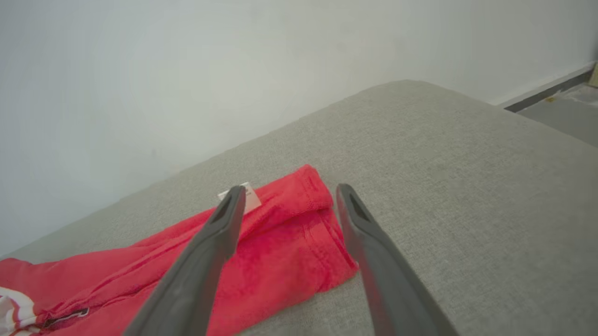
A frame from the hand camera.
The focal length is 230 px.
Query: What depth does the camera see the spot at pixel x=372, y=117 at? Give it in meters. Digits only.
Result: 0.308
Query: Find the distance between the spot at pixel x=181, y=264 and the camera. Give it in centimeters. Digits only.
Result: 6.7
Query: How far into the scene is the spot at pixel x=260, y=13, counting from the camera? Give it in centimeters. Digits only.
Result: 37.6
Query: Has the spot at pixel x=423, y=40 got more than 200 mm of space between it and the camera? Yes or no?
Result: Yes
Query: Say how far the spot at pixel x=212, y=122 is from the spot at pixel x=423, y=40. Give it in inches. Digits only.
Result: 17.9
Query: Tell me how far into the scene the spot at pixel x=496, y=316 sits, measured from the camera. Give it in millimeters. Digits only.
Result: 126
